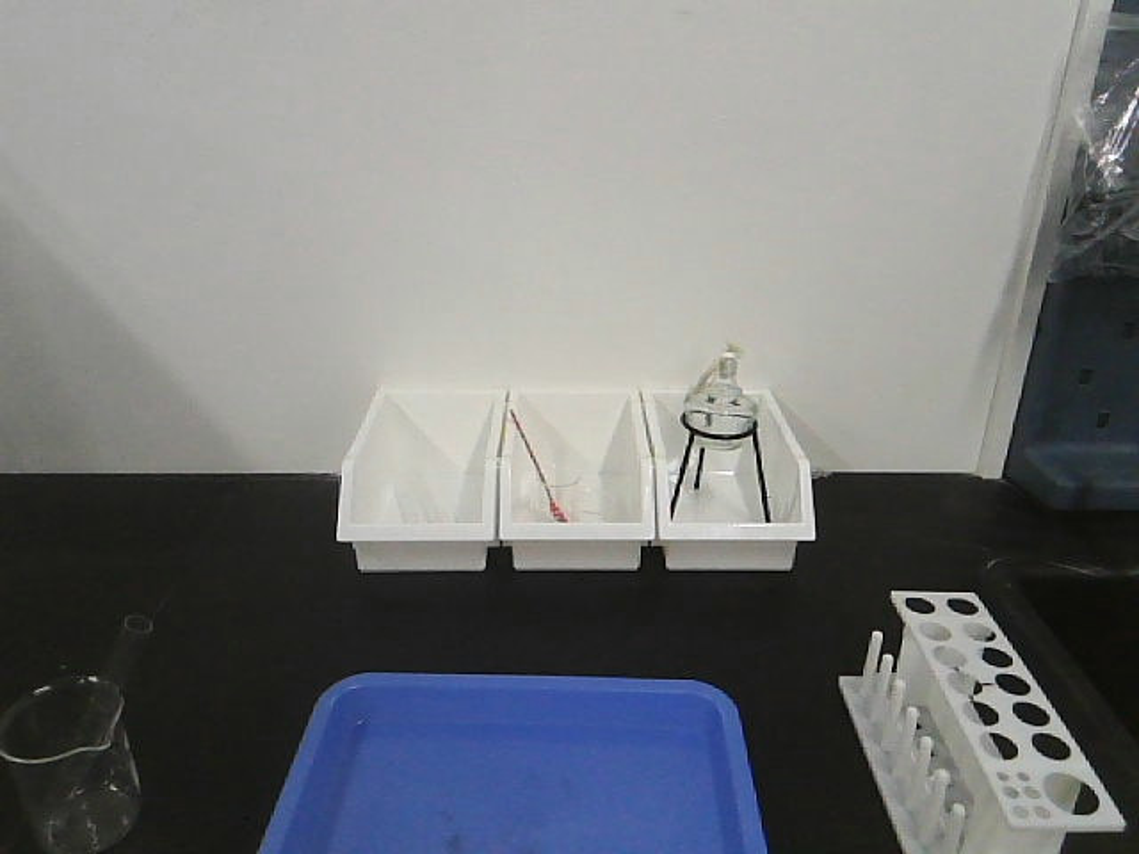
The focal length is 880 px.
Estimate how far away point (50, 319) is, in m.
1.00
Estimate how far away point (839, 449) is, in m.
1.08
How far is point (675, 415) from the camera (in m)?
1.04
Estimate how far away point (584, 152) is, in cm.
93.4
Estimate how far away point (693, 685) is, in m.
0.71
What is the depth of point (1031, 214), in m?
0.95
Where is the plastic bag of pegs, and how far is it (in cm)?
(1097, 244), 87.7 cm
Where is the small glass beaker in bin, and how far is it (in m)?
(563, 495), 0.998 m
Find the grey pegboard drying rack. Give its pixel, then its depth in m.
(1088, 324), 0.978 m
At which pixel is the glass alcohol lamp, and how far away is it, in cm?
(718, 408), 93.0 cm
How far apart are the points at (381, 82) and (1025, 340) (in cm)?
77.1
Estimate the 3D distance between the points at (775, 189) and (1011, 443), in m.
0.43
